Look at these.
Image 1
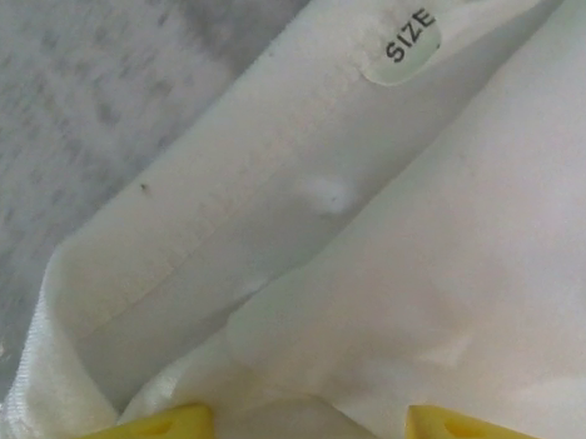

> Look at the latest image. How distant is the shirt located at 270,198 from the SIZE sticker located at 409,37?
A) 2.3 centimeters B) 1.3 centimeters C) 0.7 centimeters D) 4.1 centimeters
D)
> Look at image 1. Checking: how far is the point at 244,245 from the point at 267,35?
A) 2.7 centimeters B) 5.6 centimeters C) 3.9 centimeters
C)
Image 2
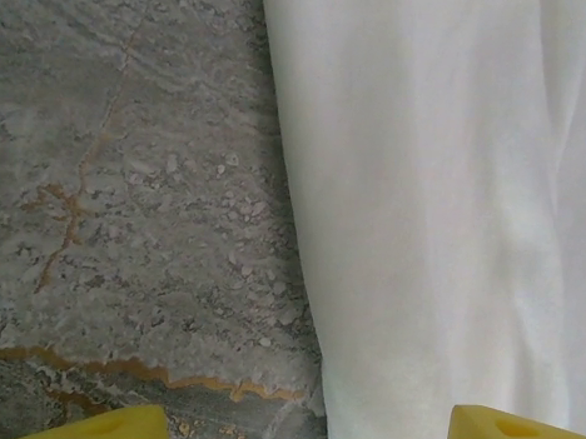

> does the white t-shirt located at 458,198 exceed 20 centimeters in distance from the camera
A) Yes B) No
B)
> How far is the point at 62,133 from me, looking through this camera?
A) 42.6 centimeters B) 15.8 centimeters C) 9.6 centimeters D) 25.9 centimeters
C)
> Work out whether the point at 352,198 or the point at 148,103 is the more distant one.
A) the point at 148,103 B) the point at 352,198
B)
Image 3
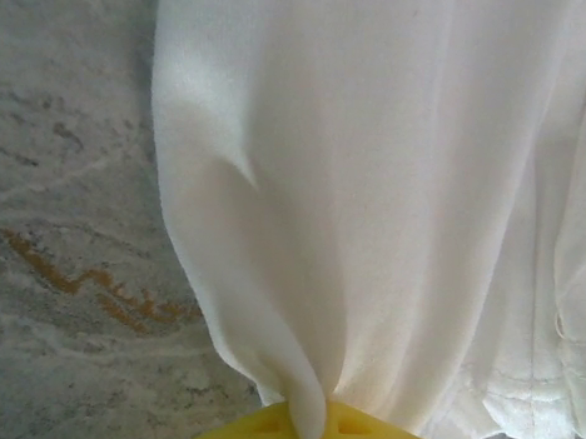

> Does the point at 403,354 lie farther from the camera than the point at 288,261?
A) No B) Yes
B)
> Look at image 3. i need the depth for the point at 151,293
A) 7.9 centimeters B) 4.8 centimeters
A)
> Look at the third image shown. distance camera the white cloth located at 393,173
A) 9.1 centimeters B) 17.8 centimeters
A)
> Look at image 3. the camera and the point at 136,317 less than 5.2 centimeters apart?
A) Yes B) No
B)
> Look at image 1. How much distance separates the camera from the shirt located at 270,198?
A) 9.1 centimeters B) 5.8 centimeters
A)
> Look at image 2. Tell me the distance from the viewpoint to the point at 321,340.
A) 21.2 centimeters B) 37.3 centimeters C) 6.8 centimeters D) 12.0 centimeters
D)
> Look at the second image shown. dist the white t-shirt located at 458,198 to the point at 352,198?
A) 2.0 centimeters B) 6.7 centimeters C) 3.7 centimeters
C)
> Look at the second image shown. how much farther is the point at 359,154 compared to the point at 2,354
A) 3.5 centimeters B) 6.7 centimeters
A)
